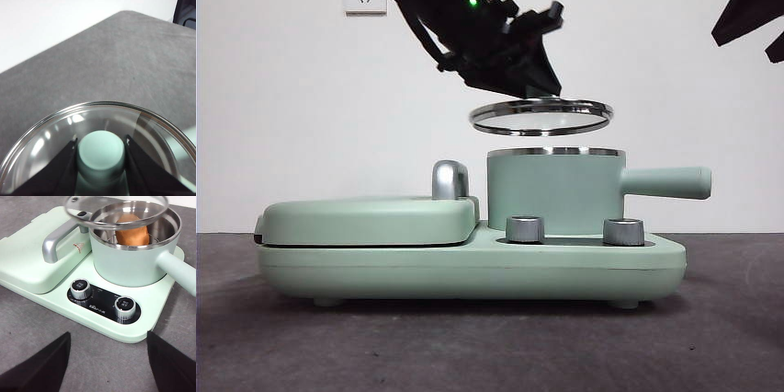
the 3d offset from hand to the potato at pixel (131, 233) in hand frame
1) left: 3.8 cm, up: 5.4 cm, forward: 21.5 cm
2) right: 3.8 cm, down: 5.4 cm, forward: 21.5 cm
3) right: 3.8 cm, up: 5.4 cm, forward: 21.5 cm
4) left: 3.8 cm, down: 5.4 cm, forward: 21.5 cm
3)
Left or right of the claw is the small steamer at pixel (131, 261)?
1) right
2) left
1)
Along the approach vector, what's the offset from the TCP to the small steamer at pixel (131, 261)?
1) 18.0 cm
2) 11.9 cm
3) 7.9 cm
1)
